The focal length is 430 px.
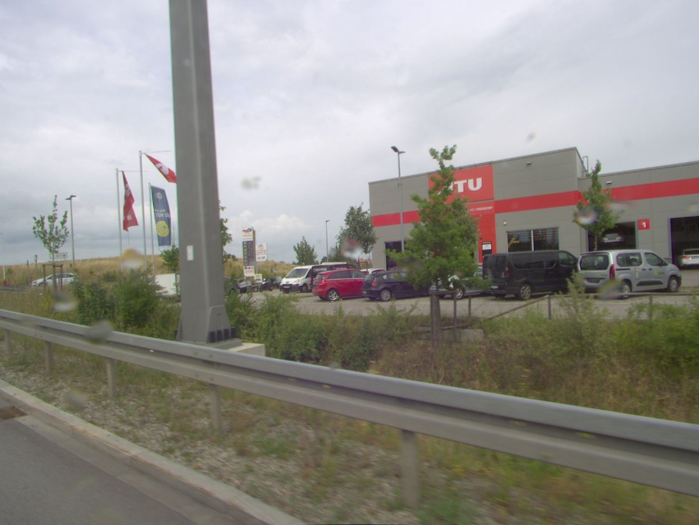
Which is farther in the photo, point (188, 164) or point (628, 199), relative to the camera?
point (628, 199)

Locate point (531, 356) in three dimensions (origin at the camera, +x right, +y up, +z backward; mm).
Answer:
(4267, -2123, -9978)

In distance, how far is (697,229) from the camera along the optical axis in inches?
1402

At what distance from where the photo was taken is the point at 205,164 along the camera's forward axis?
6356 mm

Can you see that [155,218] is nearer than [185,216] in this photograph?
No

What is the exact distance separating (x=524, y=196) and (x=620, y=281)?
18.8 metres

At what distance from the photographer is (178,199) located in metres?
6.50

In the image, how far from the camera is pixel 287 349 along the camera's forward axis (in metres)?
14.0

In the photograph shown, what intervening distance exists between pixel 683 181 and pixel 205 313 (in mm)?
33945

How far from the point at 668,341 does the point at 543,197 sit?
25.8 m

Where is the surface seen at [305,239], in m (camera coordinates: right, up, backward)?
(-5.66, 2.81, -55.50)

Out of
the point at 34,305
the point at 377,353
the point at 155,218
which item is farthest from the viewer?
the point at 155,218

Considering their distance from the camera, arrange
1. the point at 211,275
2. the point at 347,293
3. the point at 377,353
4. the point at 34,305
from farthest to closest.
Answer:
1. the point at 347,293
2. the point at 34,305
3. the point at 377,353
4. the point at 211,275

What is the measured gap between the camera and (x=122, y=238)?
2523 centimetres

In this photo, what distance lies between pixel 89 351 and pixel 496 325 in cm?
1056

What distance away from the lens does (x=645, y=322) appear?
32.1 feet

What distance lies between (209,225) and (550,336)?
351 inches

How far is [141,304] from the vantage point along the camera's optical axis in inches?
742

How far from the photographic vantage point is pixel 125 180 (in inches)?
1005

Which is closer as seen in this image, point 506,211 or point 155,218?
point 155,218

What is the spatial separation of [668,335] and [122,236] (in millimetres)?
25977

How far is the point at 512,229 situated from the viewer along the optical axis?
33.8 m

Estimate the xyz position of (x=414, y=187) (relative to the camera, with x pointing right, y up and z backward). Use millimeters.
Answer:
(5771, 6403, -38282)
